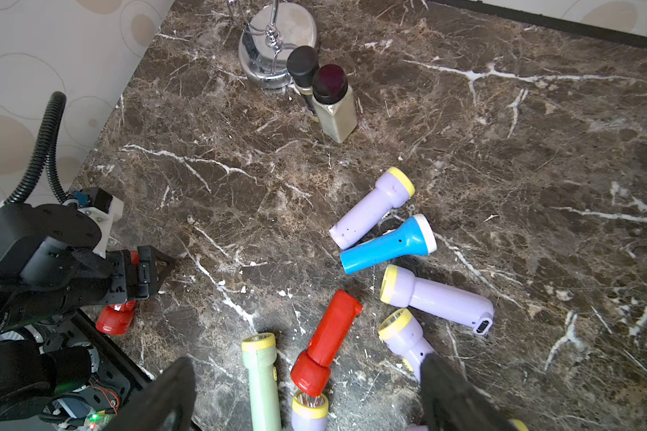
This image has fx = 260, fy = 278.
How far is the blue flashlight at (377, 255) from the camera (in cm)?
30.9
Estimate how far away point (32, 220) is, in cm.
22.7
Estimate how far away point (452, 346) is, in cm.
32.3
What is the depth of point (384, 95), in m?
0.403
